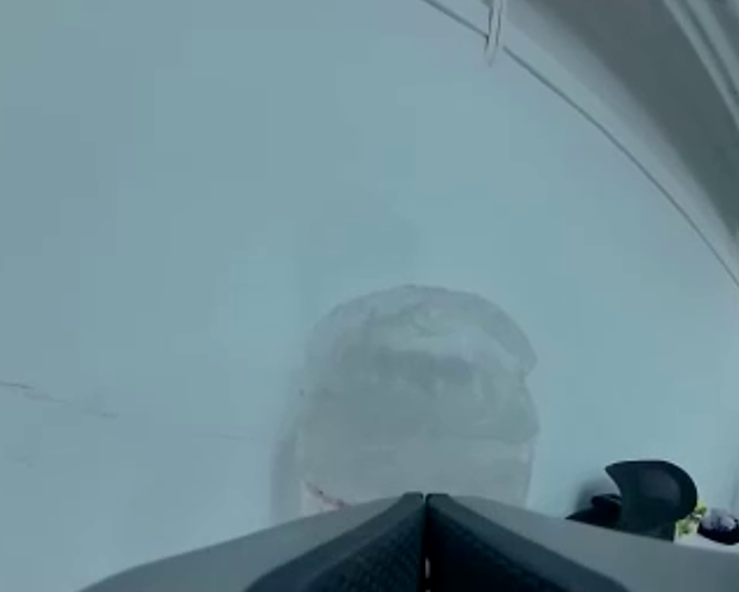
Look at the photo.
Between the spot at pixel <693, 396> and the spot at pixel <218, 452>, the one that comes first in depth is the spot at pixel <218, 452>.
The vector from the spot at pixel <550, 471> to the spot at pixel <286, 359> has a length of 61.7 centimetres.
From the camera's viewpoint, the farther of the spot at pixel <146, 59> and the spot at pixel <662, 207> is the spot at pixel <662, 207>.
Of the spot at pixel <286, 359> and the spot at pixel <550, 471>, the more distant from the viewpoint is the spot at pixel <550, 471>.
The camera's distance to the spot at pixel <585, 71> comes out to 98.8 centimetres.
